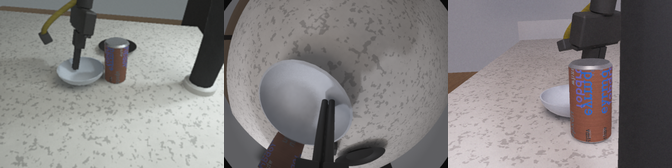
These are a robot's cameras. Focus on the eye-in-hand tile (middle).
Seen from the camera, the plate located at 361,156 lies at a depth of 18.8 cm.
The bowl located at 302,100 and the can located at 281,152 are 9.9 cm apart.
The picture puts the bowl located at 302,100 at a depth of 12.1 cm.
